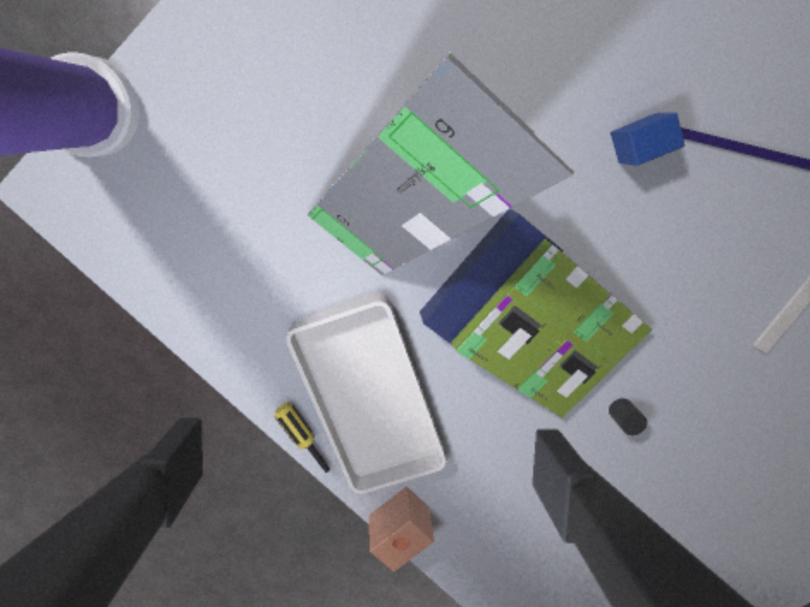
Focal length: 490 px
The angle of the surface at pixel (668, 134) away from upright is 90 degrees.
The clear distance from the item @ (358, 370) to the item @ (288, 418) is 1.7 cm.
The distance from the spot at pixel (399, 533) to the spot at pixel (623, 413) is 27.3 cm.
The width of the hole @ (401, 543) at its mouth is 2.0 cm.
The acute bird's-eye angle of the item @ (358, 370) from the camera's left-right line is 72 degrees.
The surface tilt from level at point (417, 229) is 51 degrees.
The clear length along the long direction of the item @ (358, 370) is 20.1 cm.
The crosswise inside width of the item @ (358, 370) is 10.2 cm.
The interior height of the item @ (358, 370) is 2.3 cm.
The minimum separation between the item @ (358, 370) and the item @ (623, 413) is 19.0 cm.
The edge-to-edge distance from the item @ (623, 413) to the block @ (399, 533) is 23.5 cm.
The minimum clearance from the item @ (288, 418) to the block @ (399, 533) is 8.4 cm.
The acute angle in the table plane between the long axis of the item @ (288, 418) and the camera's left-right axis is 60 degrees.
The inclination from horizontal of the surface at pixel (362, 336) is 0 degrees.
